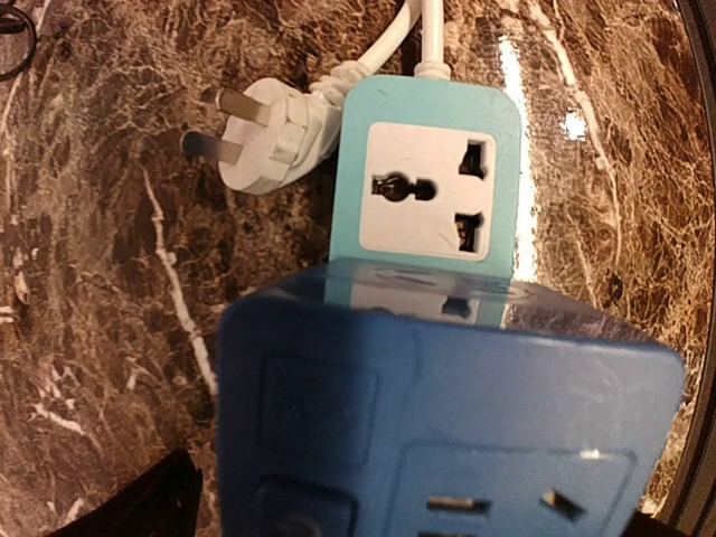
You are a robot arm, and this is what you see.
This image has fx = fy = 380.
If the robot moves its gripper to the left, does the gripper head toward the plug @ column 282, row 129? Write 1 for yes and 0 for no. 1
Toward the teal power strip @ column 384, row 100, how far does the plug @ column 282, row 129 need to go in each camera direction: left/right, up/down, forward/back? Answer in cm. right by 2.7 / up by 0.7 / back by 0.2
